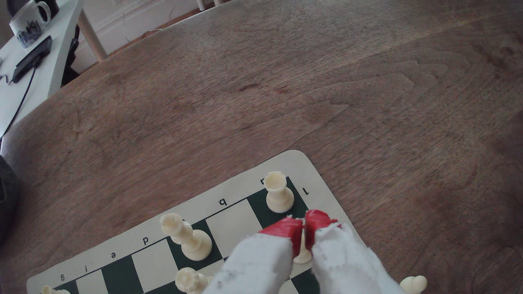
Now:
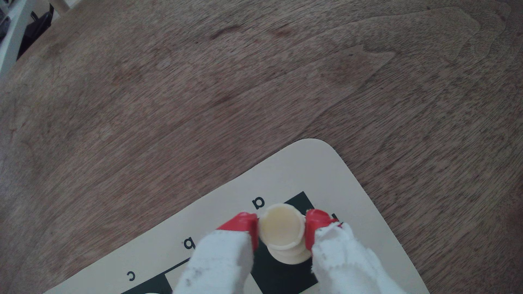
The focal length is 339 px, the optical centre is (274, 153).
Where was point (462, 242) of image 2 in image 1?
[380, 209]
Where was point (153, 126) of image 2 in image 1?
[203, 139]
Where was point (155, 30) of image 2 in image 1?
[202, 80]
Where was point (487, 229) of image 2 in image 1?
[398, 203]
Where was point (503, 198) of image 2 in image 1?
[411, 187]
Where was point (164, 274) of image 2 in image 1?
[205, 220]
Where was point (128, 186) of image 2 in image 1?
[185, 171]
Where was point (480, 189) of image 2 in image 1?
[393, 181]
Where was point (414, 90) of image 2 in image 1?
[356, 126]
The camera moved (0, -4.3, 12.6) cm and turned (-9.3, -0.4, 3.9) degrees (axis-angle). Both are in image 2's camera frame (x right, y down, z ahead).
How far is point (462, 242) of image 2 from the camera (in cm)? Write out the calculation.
Match in image 1: (380, 209)
Lens distortion: too large to triangulate
Depth ≈ 12.3 cm
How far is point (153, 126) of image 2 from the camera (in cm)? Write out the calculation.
Match in image 1: (203, 139)
Lens distortion: too large to triangulate
Depth ≈ 17.3 cm
